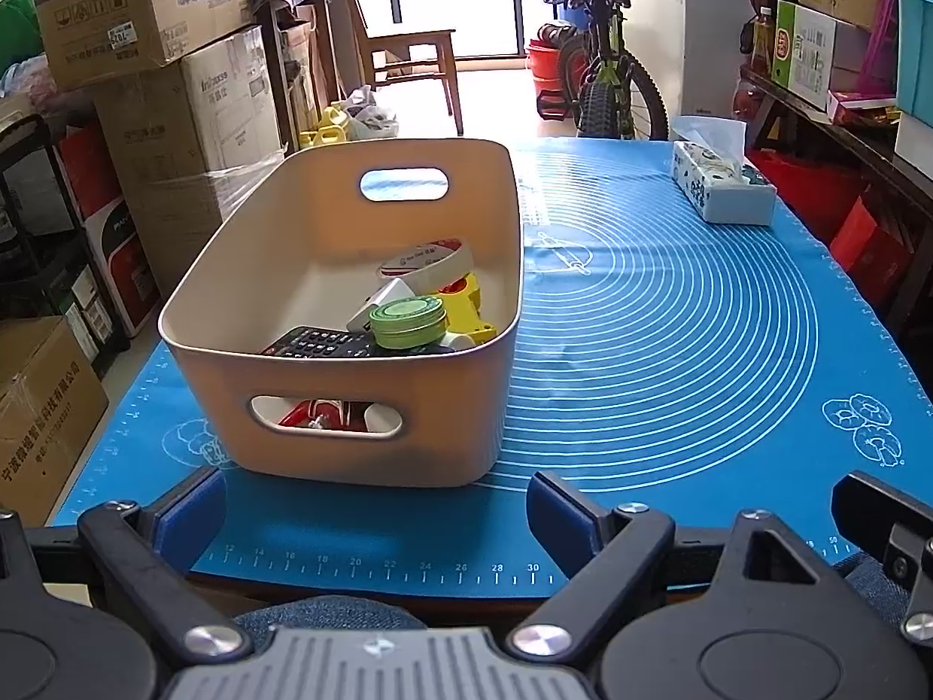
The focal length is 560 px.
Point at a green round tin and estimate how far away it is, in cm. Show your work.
Position in the image: (408, 322)
Opposite edges: (369, 331), (446, 318)
Apparent size = sqrt((446 - 369)^2 + (331 - 318)^2) = 78 px
True size: about 4.9 cm
Depth = focal length * true size / apparent size = 560 * 4.9 / 78 = 35.2 cm
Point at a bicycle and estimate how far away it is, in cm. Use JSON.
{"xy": [602, 55], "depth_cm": 102.6}
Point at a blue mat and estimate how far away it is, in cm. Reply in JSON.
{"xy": [681, 333], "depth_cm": 40.3}
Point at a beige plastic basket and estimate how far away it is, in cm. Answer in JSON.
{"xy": [440, 431], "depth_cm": 27.8}
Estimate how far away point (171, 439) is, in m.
0.384
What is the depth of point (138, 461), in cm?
37.1
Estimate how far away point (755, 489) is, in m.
0.283
